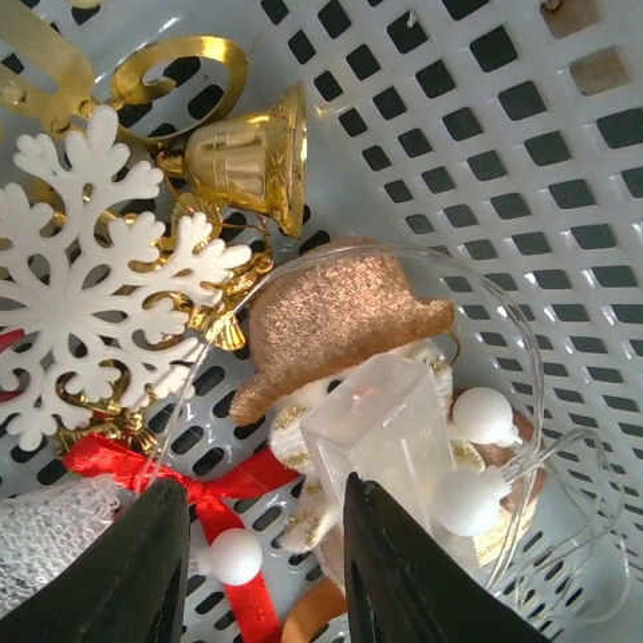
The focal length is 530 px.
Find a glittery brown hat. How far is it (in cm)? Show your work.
Position in the image: (343, 311)
Edges: (300, 272), (345, 367)
Apparent size = sqrt((345 - 300)^2 + (367 - 272)^2) = 105 px
Physical size: about 2.7 cm
Distance = focal length * physical size / apparent size = 530 * 2.7 / 105 = 13.6 cm
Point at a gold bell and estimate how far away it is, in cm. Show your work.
Position in the image: (243, 161)
Edges: (161, 154), (304, 161)
Apparent size = sqrt((304 - 161)^2 + (161 - 154)^2) = 143 px
Physical size: about 3.4 cm
Distance = focal length * physical size / apparent size = 530 * 3.4 / 143 = 12.6 cm
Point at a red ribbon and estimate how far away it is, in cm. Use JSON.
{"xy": [94, 456], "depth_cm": 13.5}
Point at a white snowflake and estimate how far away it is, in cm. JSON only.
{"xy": [87, 307], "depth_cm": 11.6}
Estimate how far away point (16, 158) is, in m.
0.093
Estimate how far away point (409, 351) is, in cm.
13.4
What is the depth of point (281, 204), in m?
0.115
